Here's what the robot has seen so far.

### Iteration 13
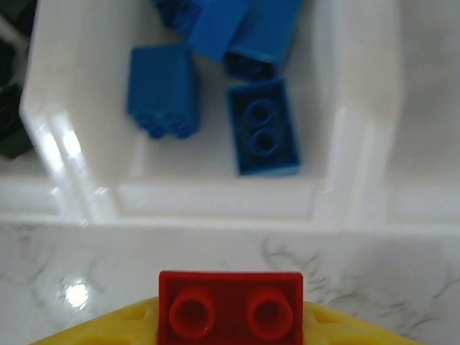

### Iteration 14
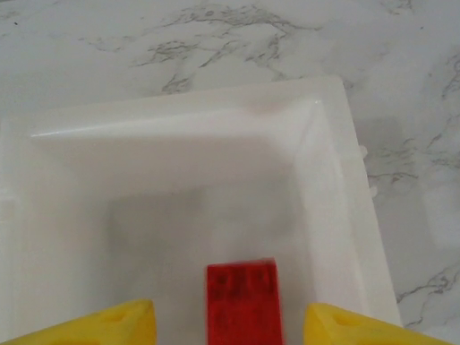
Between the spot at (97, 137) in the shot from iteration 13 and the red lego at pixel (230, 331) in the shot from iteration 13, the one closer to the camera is the red lego at pixel (230, 331) in the shot from iteration 13.
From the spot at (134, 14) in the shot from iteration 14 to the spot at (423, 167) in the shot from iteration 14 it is 20 centimeters.
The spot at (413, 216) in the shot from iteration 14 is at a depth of 19 centimeters.
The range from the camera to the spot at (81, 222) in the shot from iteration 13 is 17 centimeters.
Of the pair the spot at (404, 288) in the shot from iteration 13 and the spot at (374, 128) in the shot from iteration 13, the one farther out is the spot at (404, 288) in the shot from iteration 13.
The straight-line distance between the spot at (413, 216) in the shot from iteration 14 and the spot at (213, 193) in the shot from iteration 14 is 11 centimeters.
